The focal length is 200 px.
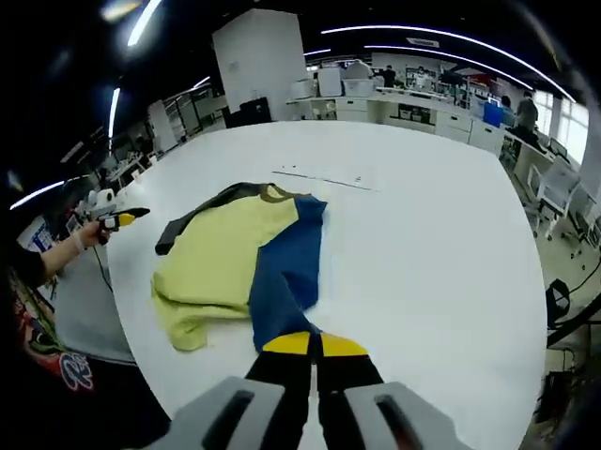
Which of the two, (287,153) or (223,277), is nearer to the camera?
(223,277)

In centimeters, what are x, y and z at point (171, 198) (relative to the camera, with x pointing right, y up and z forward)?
(-50.0, 15.2, 57.0)

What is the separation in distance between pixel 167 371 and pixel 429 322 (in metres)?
0.370

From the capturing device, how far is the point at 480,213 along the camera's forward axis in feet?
1.026

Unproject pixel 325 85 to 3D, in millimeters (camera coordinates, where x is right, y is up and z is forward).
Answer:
(167, 1846, 1828)

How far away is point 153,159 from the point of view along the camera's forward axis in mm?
1212

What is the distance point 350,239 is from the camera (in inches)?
12.47

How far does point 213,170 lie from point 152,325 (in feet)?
1.976

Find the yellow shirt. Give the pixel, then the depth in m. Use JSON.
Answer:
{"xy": [220, 253], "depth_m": 0.324}

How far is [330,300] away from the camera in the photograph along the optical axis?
24.8 cm

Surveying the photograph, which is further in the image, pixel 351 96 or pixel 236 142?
pixel 351 96

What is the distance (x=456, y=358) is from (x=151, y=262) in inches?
23.23

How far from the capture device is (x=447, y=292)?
0.221 metres

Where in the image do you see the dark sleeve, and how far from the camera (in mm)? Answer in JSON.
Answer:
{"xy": [176, 231], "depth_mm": 404}

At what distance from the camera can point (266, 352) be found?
0.082 m

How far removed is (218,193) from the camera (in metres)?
0.498

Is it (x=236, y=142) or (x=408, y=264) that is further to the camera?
(x=236, y=142)

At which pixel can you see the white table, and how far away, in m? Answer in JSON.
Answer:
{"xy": [432, 244], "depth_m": 0.283}

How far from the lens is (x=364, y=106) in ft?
5.689

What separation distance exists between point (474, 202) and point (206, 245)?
58.3cm

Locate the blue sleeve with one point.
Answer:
[287, 281]
